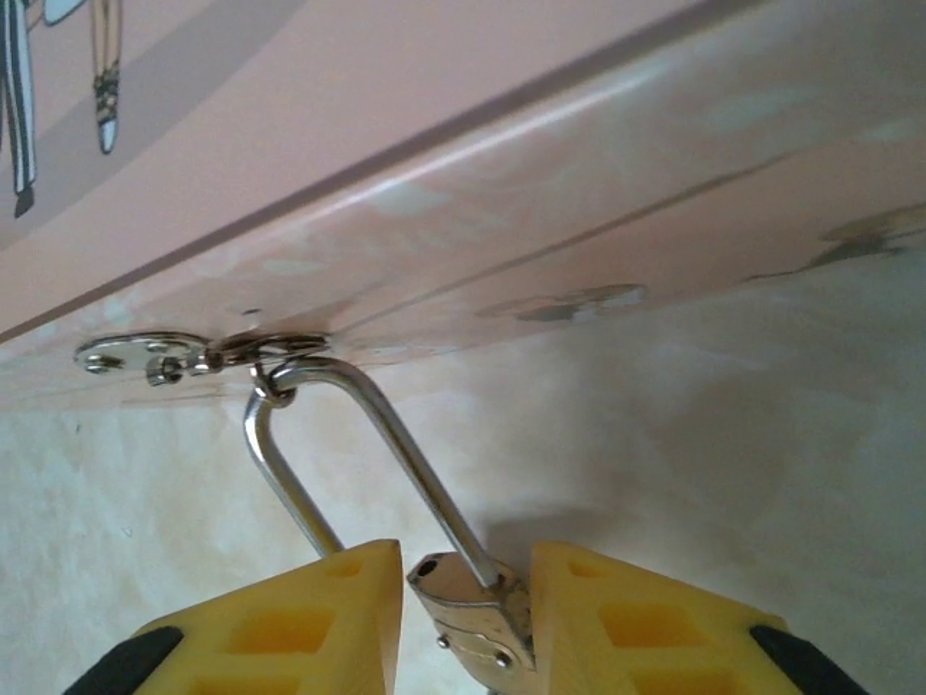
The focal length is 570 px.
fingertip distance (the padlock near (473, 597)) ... 18 mm
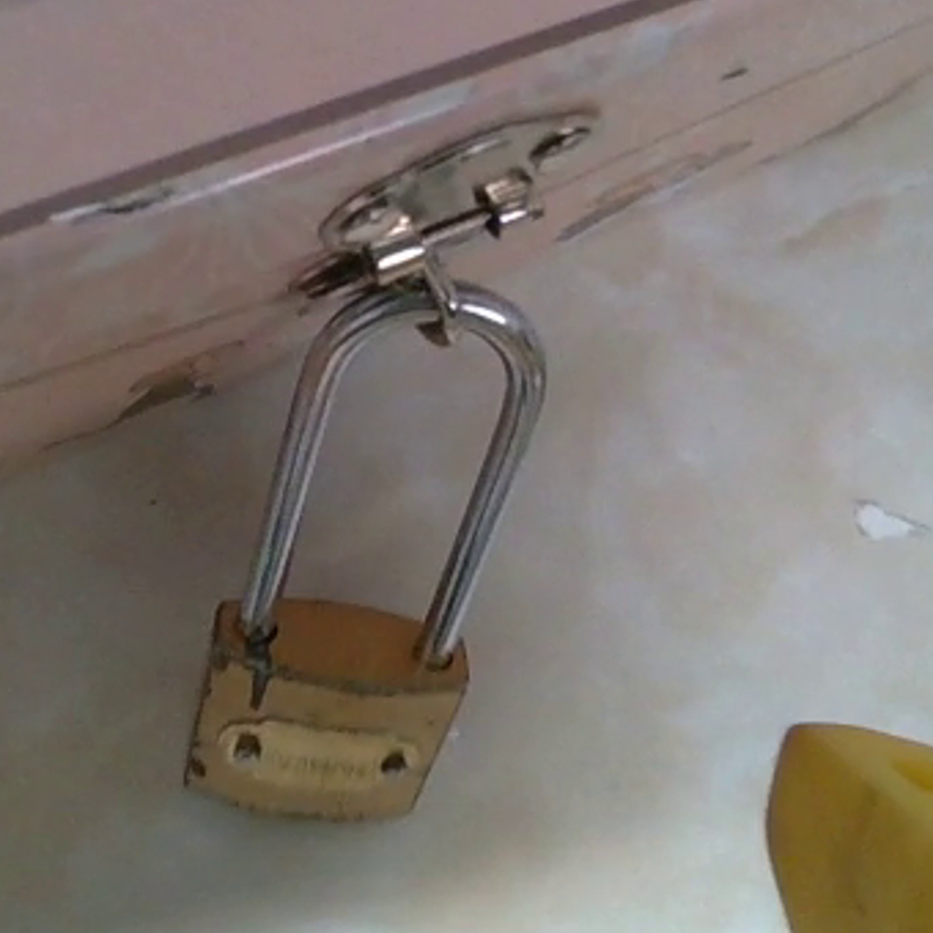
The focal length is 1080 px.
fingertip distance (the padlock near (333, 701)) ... 27 mm
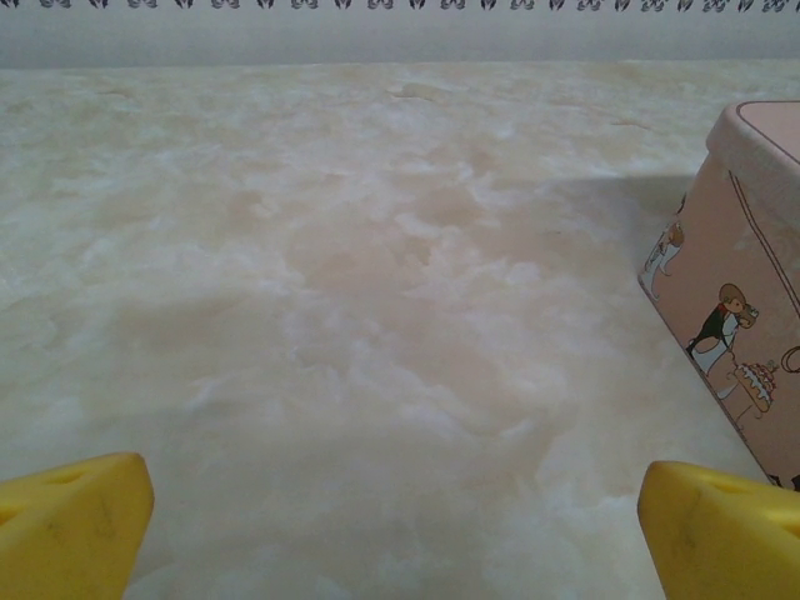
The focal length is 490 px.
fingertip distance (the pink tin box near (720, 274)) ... 162 mm
